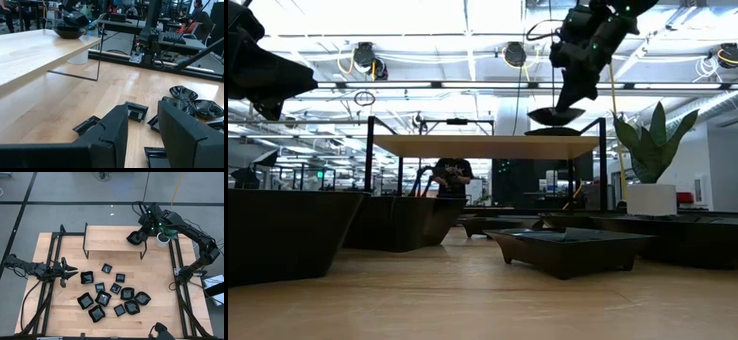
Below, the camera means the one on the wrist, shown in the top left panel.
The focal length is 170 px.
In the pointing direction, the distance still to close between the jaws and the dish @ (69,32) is 32.3 cm.
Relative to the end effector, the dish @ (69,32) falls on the left.
